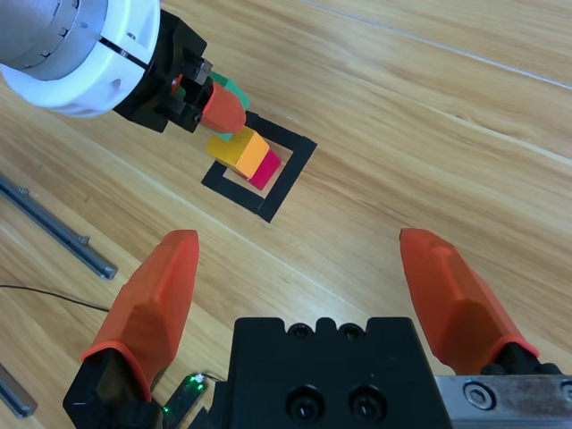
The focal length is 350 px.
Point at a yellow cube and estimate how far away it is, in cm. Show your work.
Position in the image: (243, 154)
Edge pixels: (227, 166), (249, 129)
Size in the image = √((249 - 227)² + (166 - 129)²) = 43 px
Actual size ≈ 3.9 cm
Distance from the camera = focal length · actual size / size in the image = 350 · 3.9 / 43 = 31.7 cm
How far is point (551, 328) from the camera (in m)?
0.297
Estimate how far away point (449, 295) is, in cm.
10.8
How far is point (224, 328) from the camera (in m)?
0.374
